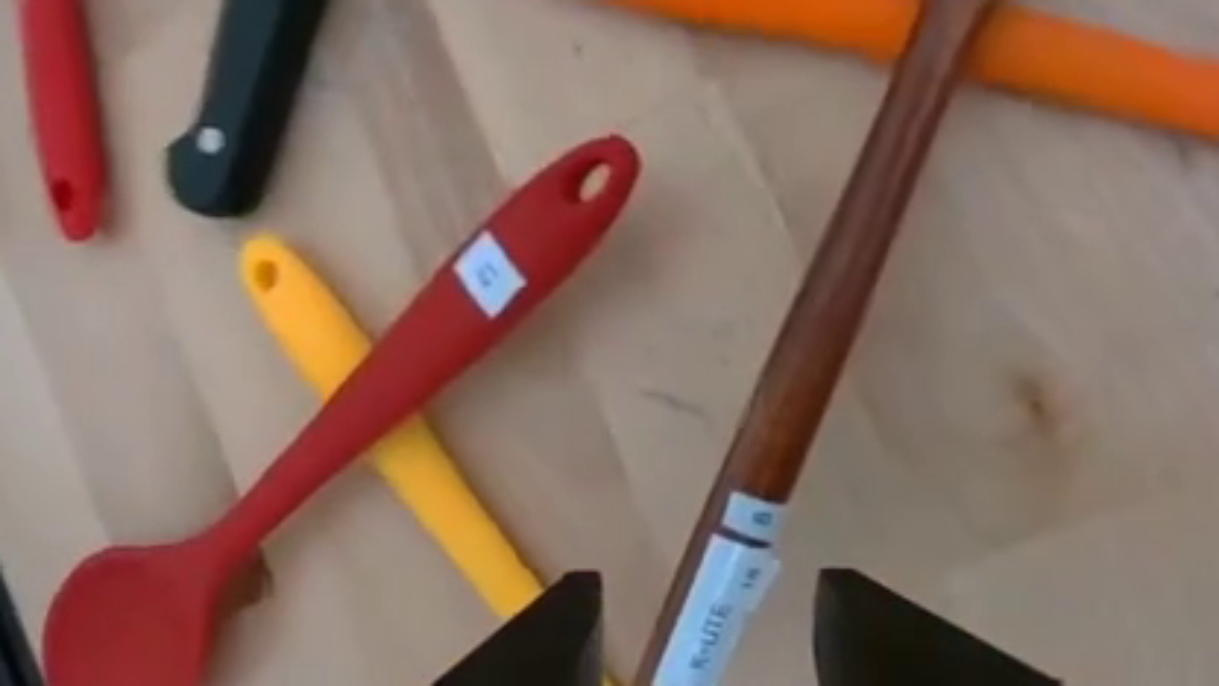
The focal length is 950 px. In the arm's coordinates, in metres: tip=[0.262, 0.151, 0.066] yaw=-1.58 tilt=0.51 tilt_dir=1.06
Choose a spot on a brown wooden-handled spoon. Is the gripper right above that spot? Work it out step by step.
Brown wooden-handled spoon: pixel (731, 567)
Spot straight below the gripper: (843, 496)
Offset right in the image ≈ -0.013 m
Offset up in the image ≈ -0.008 m
Image right, in the arm's axes = (cos(yaw), sin(yaw)) = (cos(-1.58), sin(-1.58)) = (-0.009, -1.000)
Image up, in the arm's axes = (-sin(yaw), cos(yaw)) = (1.000, -0.009)
Move = offset right * image right + offset up * image up = -0.013 * (-0.009, -1.000) + (-0.008) * (1.000, -0.009) = (-0.008, 0.013) m
Target = tip + move = (0.262, 0.151) + (-0.008, 0.013) = (0.254, 0.164) m
Distance to move = sqrt((-0.008)^2 + 0.013^2) = 0.015 m
Lined up (within 0.02 m)? 0.015 < 0.02, so yes
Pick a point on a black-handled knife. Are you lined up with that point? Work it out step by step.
Black-handled knife: pixel (215, 159)
Spot straight below the gripper: (843, 496)
Offset right in the image ≈ -0.134 m
Offset up in the image ≈ 0.067 m
Image right, in the arm's axes = (cos(yaw), sin(yaw)) = (cos(-1.58), sin(-1.58)) = (-0.009, -1.000)
Image up, in the arm's axes = (-sin(yaw), cos(yaw)) = (1.000, -0.009)
Move = offset right * image right + offset up * image up = -0.134 * (-0.009, -1.000) + 0.067 * (1.000, -0.009) = (0.068, 0.133) m
Target = tip + move = (0.262, 0.151) + (0.068, 0.133) = (0.330, 0.284) m
Distance to move = sqrt(0.068^2 + 0.133^2) = 0.149 m
Lined up (within 0.02 m)? 0.149 >= 0.02, so no
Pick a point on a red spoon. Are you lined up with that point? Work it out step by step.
Red spoon: pixel (136, 602)
Spot straight below the gripper: (843, 496)
Offset right in the image ≈ -0.164 m
Offset up in the image ≈ -0.036 m
Image right, in the arm's axes = (cos(yaw), sin(yaw)) = (cos(-1.58), sin(-1.58)) = (-0.009, -1.000)
Image up, in the arm's axes = (-sin(yaw), cos(yaw)) = (1.000, -0.009)
Move = offset right * image right + offset up * image up = -0.164 * (-0.009, -1.000) + (-0.036) * (1.000, -0.009) = (-0.035, 0.164) m
Target = tip + move = (0.262, 0.151) + (-0.035, 0.164) = (0.227, 0.315) m
Distance to move = sqrt((-0.035)^2 + 0.164^2) = 0.168 m
Lined up (within 0.02 m)? 0.168 >= 0.02, so no
